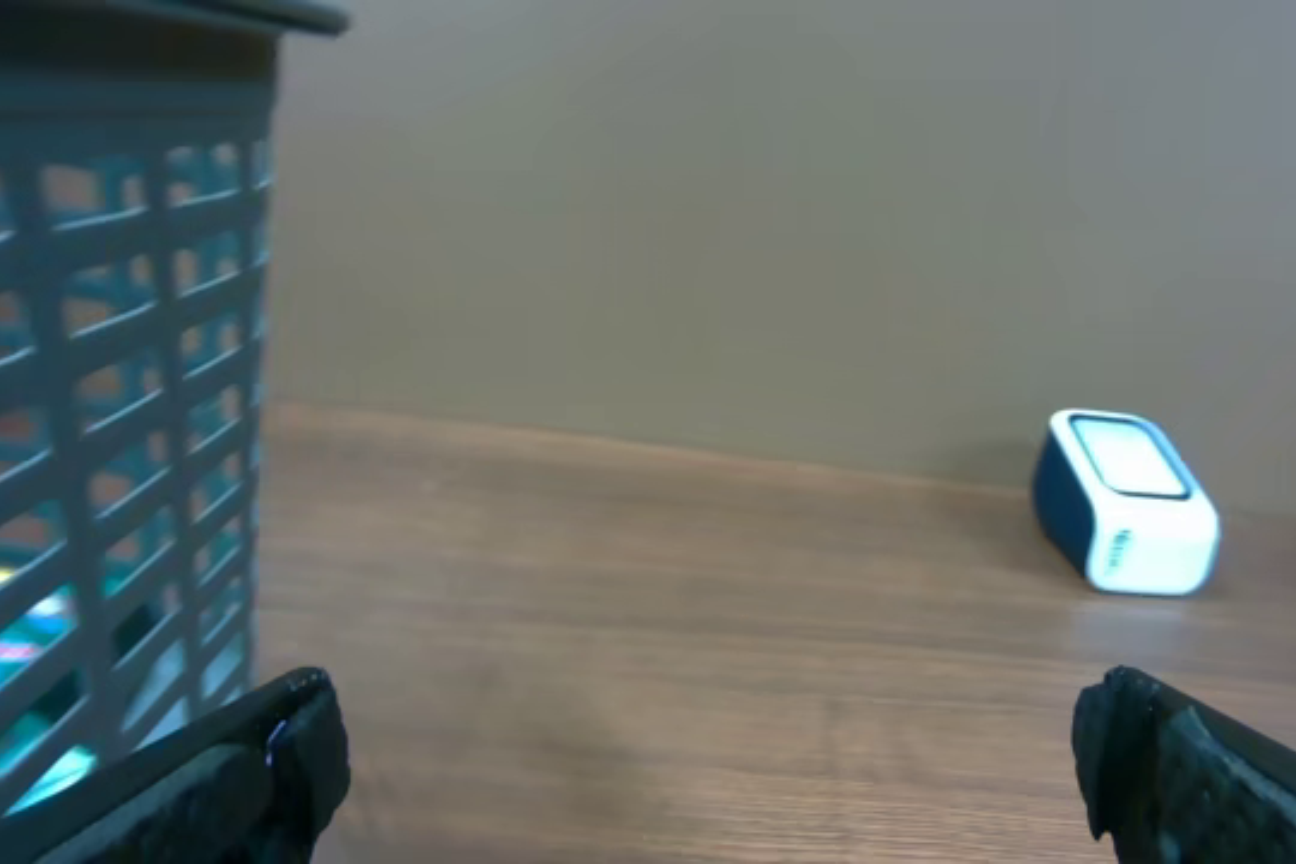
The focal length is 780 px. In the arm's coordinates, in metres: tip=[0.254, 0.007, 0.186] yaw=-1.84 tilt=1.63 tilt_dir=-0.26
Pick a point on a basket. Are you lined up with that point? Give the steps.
Basket: at (109, 87)
Spot straight below the gripper: below the picture
Error right in the picture ≈ -0.124 m
Error up in the picture ≈ 0.084 m
Picture right, in the arm's axes = (cos(yaw), sin(yaw)) = (cos(-1.84), sin(-1.84)) = (-0.266, -0.964)
Picture up, in the arm's axes = (-sin(yaw), cos(yaw)) = (0.964, -0.266)
Move = error right × picture right + error up × picture up = -0.124 × (-0.266, -0.964) + 0.084 × (0.964, -0.266) = (0.114, 0.097) m
Target = tip + move = (0.254, 0.007) + (0.114, 0.097) = (0.368, 0.104) m
Length of the move = √(0.114² + 0.097²) = 0.150 m
Lined up (within 0.02 m)? 0.150 ≥ 0.02, so no
